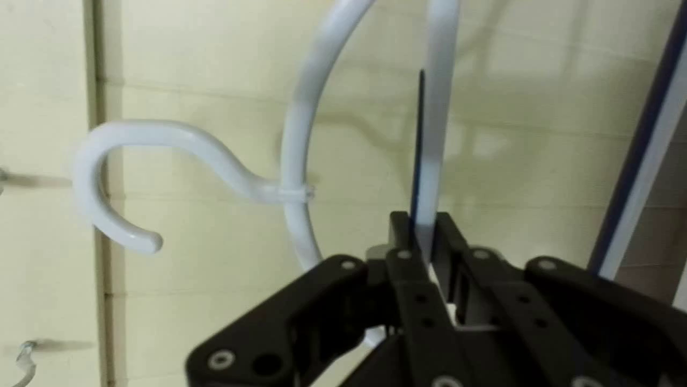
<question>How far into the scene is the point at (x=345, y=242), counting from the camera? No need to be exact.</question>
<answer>36 cm</answer>
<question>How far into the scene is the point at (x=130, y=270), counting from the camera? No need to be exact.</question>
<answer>31 cm</answer>
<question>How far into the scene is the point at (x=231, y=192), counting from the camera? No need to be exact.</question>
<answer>32 cm</answer>
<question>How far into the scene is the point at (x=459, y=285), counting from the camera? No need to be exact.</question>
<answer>13 cm</answer>
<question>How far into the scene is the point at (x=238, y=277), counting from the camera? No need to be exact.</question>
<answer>34 cm</answer>
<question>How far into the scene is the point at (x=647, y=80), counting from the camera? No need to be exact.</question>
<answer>42 cm</answer>
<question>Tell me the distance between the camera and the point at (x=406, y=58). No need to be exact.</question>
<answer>33 cm</answer>
